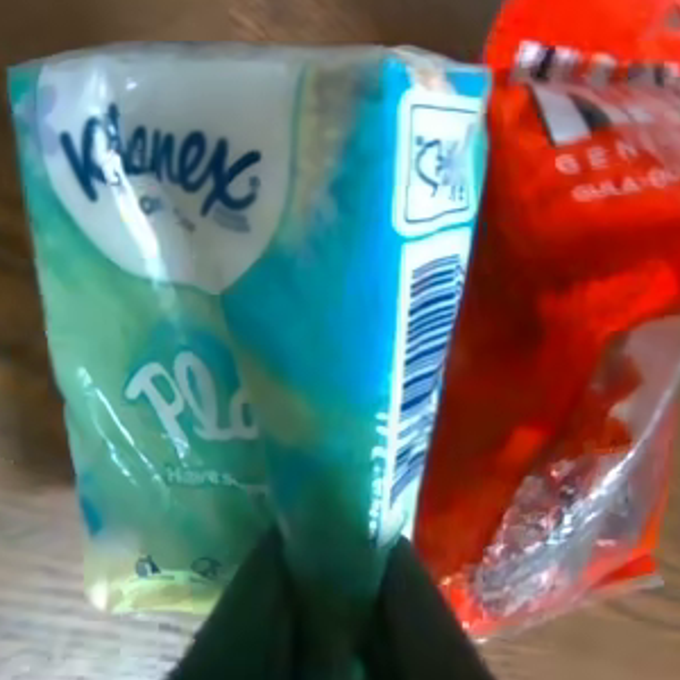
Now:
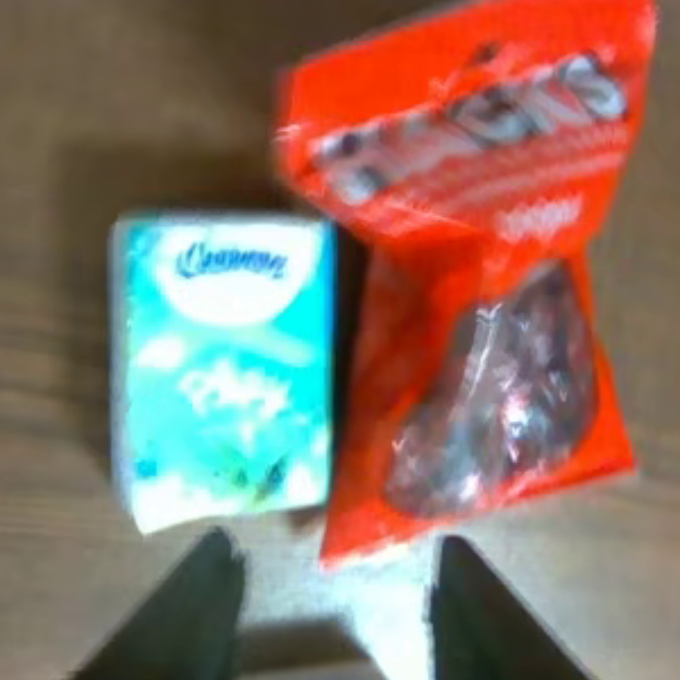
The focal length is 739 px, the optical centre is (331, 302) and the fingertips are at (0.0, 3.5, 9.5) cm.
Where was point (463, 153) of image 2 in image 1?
[670, 117]
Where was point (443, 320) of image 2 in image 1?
[578, 337]
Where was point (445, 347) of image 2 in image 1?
[584, 373]
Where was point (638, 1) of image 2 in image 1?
out of view
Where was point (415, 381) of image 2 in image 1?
[537, 416]
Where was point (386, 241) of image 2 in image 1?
[563, 205]
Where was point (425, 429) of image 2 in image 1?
[545, 483]
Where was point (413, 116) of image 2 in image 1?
[604, 63]
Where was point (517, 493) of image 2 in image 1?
[594, 582]
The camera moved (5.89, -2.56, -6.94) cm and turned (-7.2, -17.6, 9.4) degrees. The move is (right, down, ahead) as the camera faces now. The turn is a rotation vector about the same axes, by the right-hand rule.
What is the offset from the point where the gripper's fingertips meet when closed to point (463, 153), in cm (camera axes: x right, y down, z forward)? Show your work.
Match in image 1: (670, 117)
Lens distortion: small
Without the rotation = (670, 117) rotated by (7.2, 17.6, -9.4) degrees = (973, -132)
Shift in x = 973 - 463 = 510 px
Pixels from centre = 973 - 331 = 642 px
Depth = (focal length × move right - pixels from centre × move ahead) / shift = (739 × 5.89 - 642 × (-6.94)) / 510 = (4352.71 - (-4455.48)) / 510 = 8808.19 / 510 = 17.3 cm
Right of the camera = (x - centre x) × depth / focal length = (463 - 331) × 17.3 / 739 = 3.1 cm
Down from the camera = (y - centre y) × depth / focal length = (153 - 302) × 17.3 / 739 = -3.5 cm
From the fingertips = (right, down, depth) - fingertips = (3.1, -3.5, 17.3) - (0.0, 3.5, 9.5) = (3.1, -7.0, 7.8) cm
Would the fingertips close on that exact spot? no
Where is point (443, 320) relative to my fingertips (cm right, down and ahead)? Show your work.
Match in image 1: (578, 337)
Lens distortion: small
Without the rotation = (578, 337) rotated by (7.2, 17.6, -9.4) degrees = (866, 172)
Shift in x = 866 - 443 = 423 px
Pixels from centre = 866 - 331 = 535 px
Depth = (focal length × move right - pixels from centre × move ahead) / shift = (739 × 5.89 - 535 × (-6.94)) / 423 = (4352.71 - (-3712.9)) / 423 = 8065.61 / 423 = 19.1 cm
Right of the camera = (x - centre x) × depth / focal length = (443 - 331) × 19.1 / 739 = 2.9 cm
Down from the camera = (y - centre y) × depth / focal length = (320 - 302) × 19.1 / 739 = 0.5 cm
From the fingertips = (right, down, depth) - fingertips = (2.9, 0.5, 19.1) - (0.0, 3.5, 9.5) = (2.9, -3.0, 9.6) cm
Would the fingertips close on that exact spot? no
